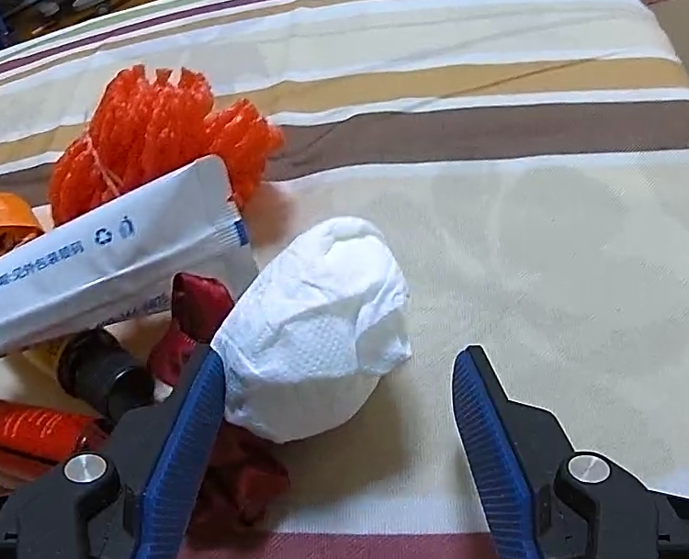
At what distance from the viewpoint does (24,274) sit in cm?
13.6

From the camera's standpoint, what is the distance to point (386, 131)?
20.8 cm

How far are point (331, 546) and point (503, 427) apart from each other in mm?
59

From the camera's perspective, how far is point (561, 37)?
0.230 meters

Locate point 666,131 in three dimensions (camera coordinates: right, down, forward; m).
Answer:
(0.123, -0.053, 0.185)

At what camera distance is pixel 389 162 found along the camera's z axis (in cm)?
19.7

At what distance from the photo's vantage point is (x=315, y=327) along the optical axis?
0.117 meters

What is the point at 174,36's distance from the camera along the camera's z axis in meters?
0.294

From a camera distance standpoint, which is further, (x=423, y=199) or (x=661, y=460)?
(x=423, y=199)

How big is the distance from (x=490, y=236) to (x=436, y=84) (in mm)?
82

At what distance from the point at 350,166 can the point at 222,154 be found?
5.1 centimetres

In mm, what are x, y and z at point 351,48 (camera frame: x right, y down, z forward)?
(3, -107, 248)

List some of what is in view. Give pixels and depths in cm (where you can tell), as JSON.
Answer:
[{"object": "dark red scrap", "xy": [239, 478], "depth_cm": 12.4}, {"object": "orange net ball", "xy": [156, 134]}, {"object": "white crumpled wad", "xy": [317, 331], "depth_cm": 11.7}, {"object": "red can", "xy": [18, 428], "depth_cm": 13.2}, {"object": "white carton", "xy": [101, 262], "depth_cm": 14.3}]

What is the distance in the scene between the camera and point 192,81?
6.65 inches

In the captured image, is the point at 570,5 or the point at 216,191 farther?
the point at 570,5

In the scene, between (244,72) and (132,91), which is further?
(244,72)

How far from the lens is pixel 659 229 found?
0.161 metres
